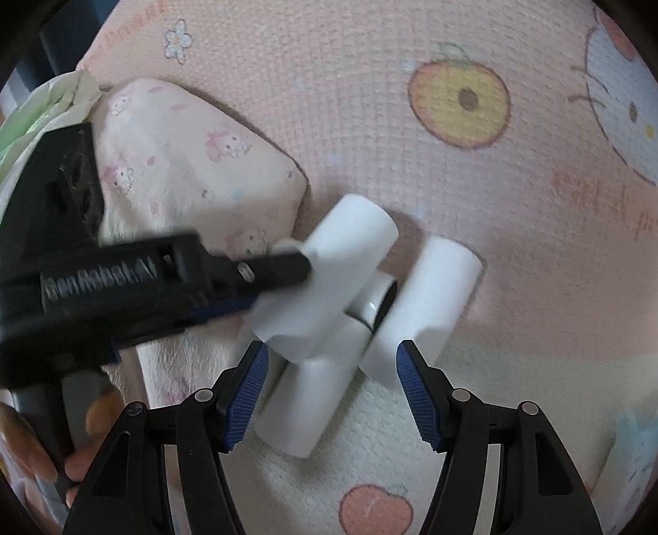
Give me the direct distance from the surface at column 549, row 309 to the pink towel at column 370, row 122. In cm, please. 19.2 cm
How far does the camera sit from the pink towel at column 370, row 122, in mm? 158 mm
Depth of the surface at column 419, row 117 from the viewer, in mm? 140 mm
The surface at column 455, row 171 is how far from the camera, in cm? 14.9 cm
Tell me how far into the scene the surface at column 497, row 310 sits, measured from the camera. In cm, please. 15.4 cm
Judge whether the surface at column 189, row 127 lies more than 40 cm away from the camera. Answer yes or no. no
